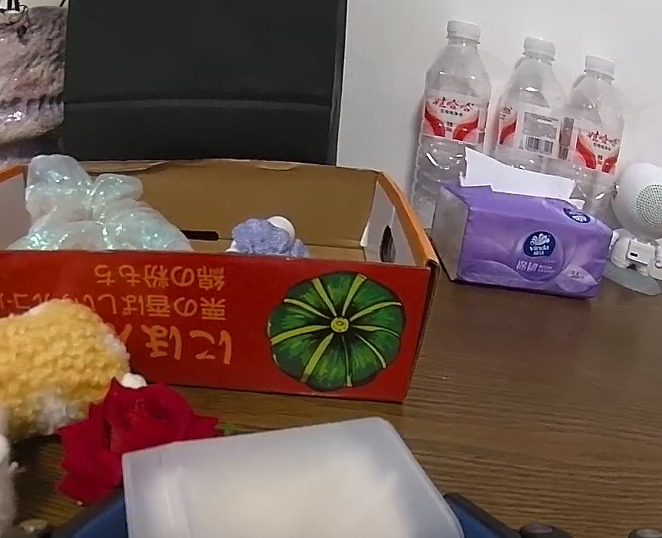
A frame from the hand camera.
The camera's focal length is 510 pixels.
Q: how far away is the frosted plastic tub at [288, 528] from the camera in this shot
Options: 18.3 cm | 10.2 cm
A: 10.2 cm
Q: distance from camera to the spot at pixel [214, 130]?
Options: 42.9 cm | 81.6 cm | 155.4 cm | 295.9 cm
A: 42.9 cm
Q: Compared with the spot at pixel [93, 288], is the spot at pixel [287, 503] farther from the camera?
Options: Yes | No
A: No
Q: What's the range from the camera to the spot at pixel [134, 528]?
Options: 18.5 cm | 5.0 cm | 9.6 cm | 2.6 cm
A: 9.6 cm
